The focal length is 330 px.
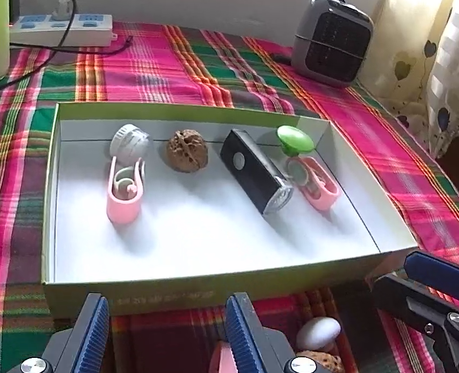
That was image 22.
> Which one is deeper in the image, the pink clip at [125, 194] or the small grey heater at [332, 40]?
the small grey heater
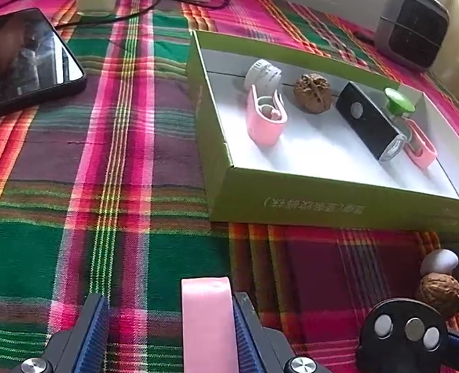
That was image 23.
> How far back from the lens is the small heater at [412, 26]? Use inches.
approx. 16.5in
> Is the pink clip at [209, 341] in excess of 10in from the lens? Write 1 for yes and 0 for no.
0
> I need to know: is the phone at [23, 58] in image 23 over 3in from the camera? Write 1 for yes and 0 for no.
1
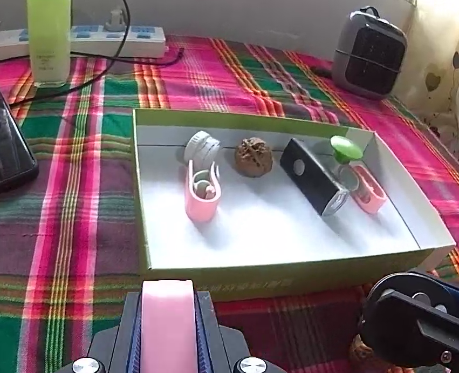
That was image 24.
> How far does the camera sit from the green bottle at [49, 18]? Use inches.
approx. 10.5in
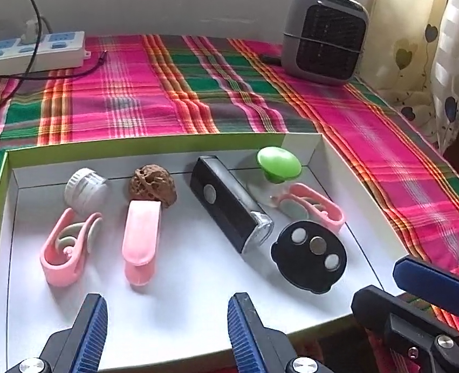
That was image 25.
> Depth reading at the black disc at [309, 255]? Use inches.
approx. 7.7in
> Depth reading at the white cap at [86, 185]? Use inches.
approx. 7.2in
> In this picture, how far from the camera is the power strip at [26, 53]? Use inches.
approx. 12.6in
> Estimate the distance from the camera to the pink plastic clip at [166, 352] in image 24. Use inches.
approx. 3.6in
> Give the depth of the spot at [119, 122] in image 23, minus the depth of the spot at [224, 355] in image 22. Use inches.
2.0in
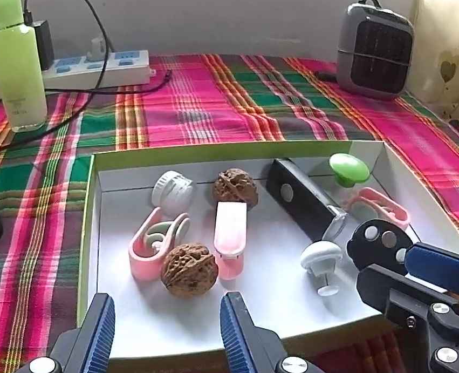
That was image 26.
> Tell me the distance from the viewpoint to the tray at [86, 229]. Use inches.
approx. 6.5in
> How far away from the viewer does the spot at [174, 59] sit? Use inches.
approx. 19.2in
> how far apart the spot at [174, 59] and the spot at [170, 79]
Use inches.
approx. 3.5in
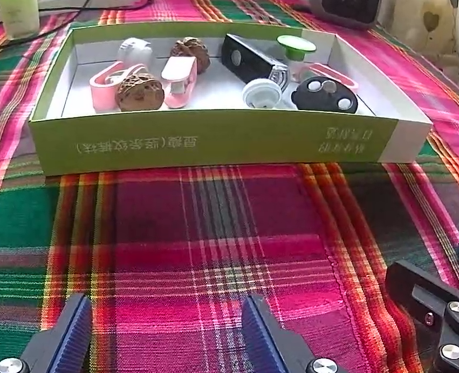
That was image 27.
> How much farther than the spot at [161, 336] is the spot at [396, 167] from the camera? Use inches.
approx. 3.8in
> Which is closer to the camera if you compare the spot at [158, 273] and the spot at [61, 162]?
the spot at [158, 273]
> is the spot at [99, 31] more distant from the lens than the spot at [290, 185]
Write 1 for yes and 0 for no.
1
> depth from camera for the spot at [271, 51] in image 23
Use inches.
approx. 9.7in
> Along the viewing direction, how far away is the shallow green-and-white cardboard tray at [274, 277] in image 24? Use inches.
approx. 6.7in
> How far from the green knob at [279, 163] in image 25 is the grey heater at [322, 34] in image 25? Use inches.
approx. 10.8in
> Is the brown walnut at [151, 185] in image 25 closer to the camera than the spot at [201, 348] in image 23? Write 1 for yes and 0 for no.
0
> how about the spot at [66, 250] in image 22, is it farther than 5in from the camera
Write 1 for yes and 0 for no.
1
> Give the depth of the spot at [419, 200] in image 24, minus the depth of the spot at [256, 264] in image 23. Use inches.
4.6in
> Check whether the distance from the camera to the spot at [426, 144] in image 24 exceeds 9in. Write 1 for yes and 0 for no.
1
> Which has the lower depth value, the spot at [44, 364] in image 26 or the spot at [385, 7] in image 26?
the spot at [44, 364] in image 26
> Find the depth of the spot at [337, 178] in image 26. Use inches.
approx. 9.6in
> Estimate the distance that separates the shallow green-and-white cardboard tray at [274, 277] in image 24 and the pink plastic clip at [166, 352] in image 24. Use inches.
approx. 3.5in
